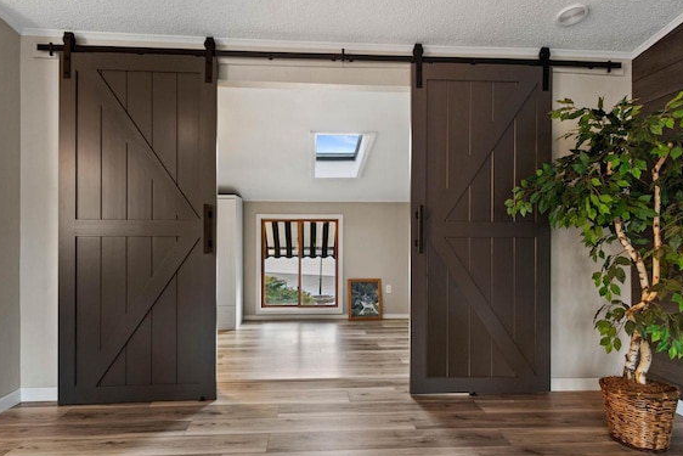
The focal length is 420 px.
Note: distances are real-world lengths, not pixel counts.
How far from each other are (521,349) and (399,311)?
10.8 ft

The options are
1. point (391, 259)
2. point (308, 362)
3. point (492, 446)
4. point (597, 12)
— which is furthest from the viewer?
point (391, 259)

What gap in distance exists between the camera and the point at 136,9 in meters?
2.45

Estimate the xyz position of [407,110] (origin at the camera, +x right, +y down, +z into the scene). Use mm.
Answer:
(650, -1156, 4174)

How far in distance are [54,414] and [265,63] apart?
2.52m

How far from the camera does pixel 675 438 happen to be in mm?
2238

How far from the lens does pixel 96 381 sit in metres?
2.65

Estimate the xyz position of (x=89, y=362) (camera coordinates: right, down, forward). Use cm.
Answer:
(-159, 85, 265)

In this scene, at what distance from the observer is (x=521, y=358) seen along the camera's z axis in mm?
2858

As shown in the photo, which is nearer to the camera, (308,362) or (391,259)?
(308,362)

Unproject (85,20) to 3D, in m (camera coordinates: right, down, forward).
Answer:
(-1.54, -1.25, 2.55)

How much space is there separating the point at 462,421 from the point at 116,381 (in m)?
2.14

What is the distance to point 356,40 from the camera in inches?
111

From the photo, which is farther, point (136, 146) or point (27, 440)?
point (136, 146)

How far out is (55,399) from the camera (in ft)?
8.78

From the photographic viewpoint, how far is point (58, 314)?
265 centimetres

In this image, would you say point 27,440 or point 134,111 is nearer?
point 27,440

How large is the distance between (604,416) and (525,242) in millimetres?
1124

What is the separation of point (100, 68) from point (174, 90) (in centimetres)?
47

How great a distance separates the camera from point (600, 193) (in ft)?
6.99

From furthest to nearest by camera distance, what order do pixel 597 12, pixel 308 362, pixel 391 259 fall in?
1. pixel 391 259
2. pixel 308 362
3. pixel 597 12

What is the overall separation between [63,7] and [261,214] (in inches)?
148

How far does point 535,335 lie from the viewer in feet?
9.40
